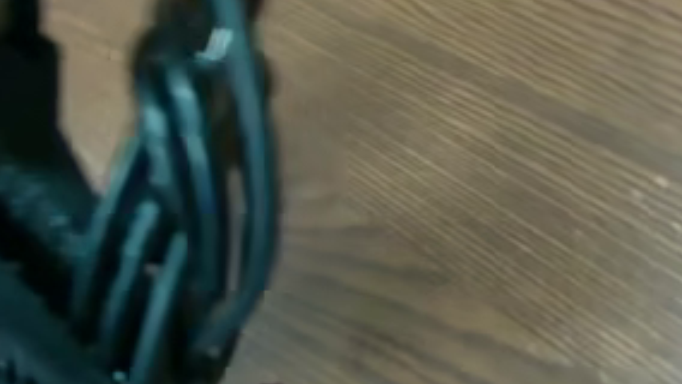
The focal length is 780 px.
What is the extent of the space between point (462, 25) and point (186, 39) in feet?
0.90

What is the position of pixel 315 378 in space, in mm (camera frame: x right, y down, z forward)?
(-12, 89, 377)

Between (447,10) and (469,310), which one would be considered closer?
(469,310)

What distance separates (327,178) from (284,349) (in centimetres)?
9.0

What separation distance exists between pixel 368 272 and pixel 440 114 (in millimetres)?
84

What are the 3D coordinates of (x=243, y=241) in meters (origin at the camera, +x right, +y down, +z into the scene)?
(-0.016, 0.008, 0.132)

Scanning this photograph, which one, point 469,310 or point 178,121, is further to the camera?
point 469,310

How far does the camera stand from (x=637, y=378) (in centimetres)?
29.1

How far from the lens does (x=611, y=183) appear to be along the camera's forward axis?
31.7 cm

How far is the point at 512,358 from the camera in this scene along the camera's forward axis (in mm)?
322

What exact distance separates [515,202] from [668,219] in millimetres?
65

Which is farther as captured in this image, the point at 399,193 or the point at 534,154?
the point at 399,193

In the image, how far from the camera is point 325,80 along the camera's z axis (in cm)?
42.9

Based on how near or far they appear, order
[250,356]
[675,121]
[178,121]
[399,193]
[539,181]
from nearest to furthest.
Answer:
[178,121] < [675,121] < [539,181] < [399,193] < [250,356]

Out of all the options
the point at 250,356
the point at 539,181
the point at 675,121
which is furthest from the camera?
the point at 250,356

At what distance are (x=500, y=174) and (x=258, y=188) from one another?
9.25 inches

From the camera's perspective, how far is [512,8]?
36.9 cm

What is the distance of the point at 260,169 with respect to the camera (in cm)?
12.9

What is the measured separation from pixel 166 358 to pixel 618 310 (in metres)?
0.22

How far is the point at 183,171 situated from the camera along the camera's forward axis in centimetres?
12.8

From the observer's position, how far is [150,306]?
0.13m

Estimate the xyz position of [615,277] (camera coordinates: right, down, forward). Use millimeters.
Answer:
(108, 33, 306)

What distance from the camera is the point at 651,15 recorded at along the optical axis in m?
0.33
